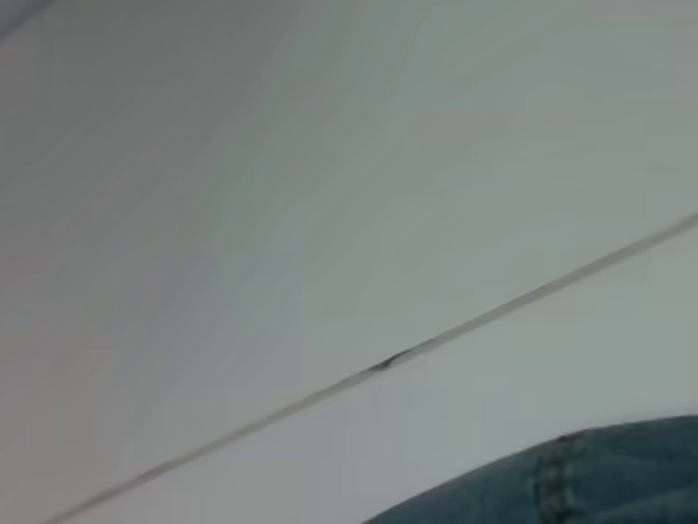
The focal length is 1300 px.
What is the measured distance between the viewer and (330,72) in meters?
0.612

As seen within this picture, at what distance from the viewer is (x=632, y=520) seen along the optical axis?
0.848ft

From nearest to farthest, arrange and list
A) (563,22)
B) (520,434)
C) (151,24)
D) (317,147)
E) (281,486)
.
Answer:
(520,434) → (281,486) → (563,22) → (317,147) → (151,24)

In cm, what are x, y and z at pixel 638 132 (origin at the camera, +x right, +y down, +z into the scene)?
(9.3, -4.2, 41.3)

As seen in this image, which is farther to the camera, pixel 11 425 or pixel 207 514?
pixel 11 425

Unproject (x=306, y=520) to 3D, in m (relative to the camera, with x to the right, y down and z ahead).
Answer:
(-0.013, 0.080, 0.408)

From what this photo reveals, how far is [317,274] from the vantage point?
0.500m

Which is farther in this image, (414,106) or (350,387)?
(414,106)

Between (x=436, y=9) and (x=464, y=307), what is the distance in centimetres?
20.2

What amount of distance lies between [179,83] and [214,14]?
0.060 metres

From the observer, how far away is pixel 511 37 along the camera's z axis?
511 millimetres

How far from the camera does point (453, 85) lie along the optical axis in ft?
1.709

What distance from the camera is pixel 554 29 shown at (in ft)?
1.614

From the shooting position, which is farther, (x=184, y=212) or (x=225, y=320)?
(x=184, y=212)

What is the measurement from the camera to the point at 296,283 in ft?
1.665

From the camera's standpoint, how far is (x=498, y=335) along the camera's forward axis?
39.8cm

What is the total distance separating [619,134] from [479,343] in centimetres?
8.4

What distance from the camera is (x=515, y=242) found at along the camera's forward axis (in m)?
0.422

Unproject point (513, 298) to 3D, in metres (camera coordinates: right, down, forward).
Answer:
(0.051, 0.012, 0.404)

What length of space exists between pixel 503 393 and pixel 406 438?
0.121 ft

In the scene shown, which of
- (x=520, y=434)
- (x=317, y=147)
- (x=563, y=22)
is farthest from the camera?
(x=317, y=147)

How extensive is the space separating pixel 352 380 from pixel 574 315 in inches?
3.63

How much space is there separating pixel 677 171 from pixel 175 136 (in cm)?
36.8
